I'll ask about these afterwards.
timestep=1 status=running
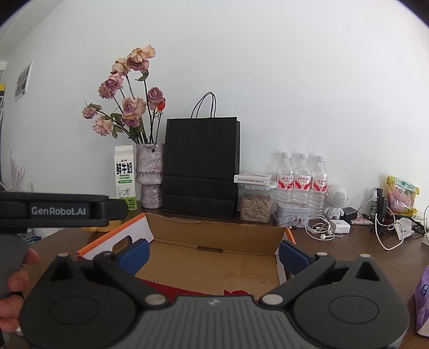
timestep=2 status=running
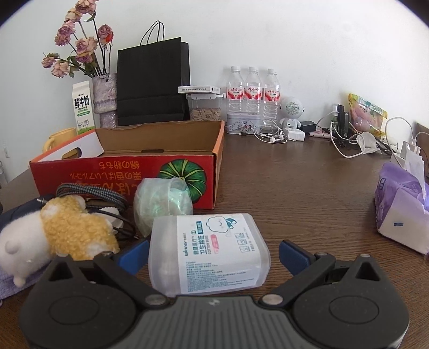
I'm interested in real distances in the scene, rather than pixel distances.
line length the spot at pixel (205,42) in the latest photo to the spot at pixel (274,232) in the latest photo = 0.676 m.
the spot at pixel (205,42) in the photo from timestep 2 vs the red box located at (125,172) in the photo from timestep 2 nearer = The red box located at (125,172) in the photo from timestep 2.
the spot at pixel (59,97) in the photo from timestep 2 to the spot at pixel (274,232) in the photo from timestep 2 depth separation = 0.475 m.
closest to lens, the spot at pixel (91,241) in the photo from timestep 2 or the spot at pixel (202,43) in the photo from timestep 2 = The spot at pixel (91,241) in the photo from timestep 2.
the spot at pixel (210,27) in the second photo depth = 0.522 m.
